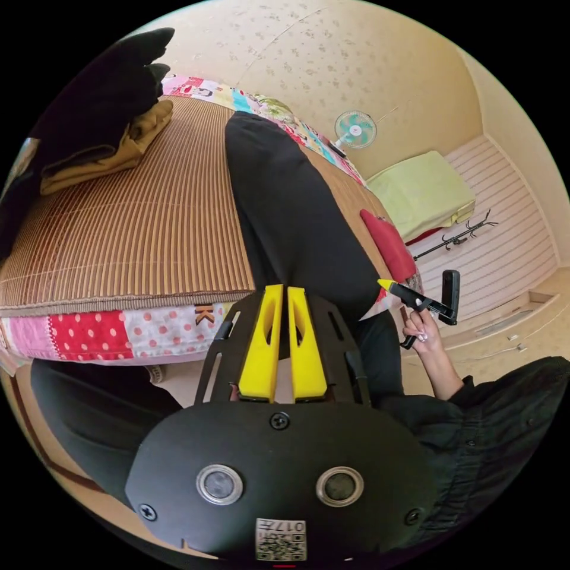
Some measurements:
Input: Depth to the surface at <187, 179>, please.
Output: 233 millimetres
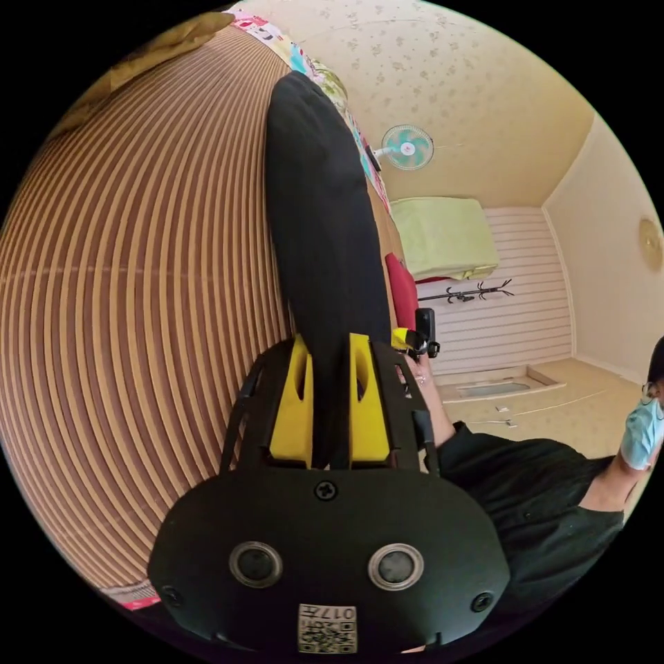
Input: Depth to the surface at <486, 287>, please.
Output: 2034 millimetres
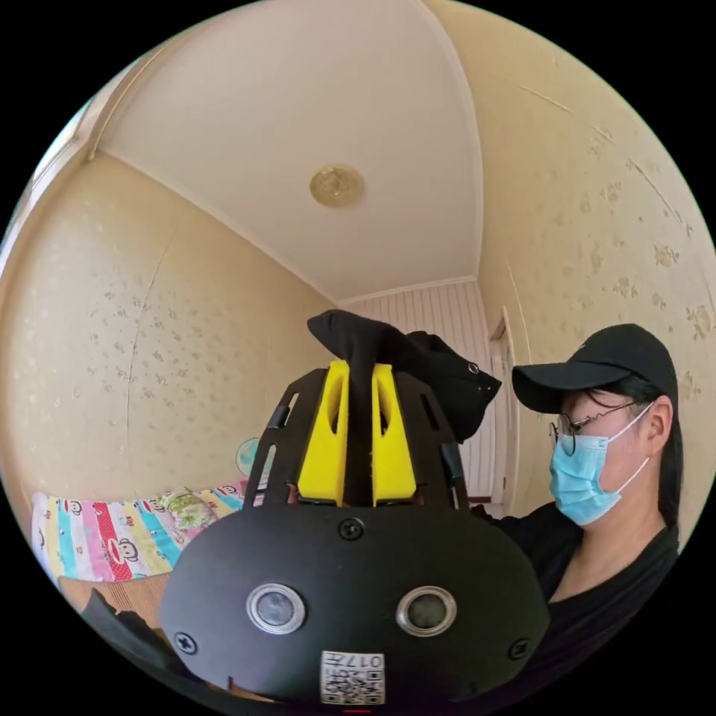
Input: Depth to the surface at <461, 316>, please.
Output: 2784 millimetres
